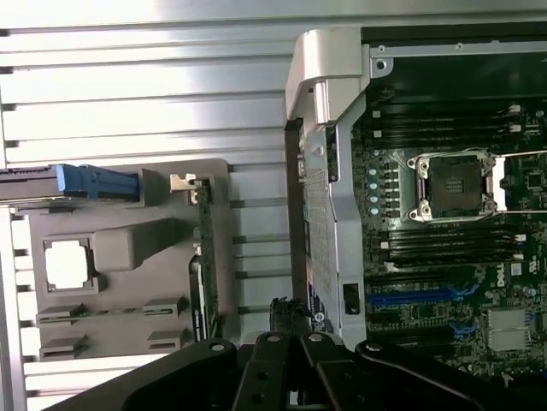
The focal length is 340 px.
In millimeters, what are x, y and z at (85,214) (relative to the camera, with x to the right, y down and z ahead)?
(-204, 6, 365)

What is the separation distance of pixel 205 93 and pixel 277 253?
0.639ft

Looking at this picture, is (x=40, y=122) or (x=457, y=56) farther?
(x=40, y=122)

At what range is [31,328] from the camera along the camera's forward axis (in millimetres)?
374

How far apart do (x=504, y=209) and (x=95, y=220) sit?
44.0 centimetres

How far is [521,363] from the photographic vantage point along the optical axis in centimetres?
37.3

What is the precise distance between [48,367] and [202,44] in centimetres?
40.3

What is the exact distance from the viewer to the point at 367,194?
0.360 metres

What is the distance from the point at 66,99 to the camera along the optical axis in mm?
367

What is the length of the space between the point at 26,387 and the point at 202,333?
245 mm

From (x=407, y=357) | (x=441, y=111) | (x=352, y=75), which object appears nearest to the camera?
(x=407, y=357)

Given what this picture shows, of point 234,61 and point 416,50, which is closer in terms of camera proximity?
point 416,50

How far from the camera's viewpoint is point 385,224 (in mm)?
363

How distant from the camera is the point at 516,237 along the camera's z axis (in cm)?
35.5

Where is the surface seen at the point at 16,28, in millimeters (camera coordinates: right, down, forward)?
(-280, -197, 364)

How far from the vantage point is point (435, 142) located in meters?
0.360

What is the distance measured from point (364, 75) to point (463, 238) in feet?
0.800

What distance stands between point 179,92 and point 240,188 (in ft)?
0.412

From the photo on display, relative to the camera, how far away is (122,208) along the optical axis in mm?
366

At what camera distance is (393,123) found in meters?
0.356

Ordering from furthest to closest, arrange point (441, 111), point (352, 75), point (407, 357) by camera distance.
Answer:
point (441, 111), point (352, 75), point (407, 357)

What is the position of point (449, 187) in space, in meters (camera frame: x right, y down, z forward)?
(0.191, -0.024, 0.362)

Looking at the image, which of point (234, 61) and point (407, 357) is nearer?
point (407, 357)
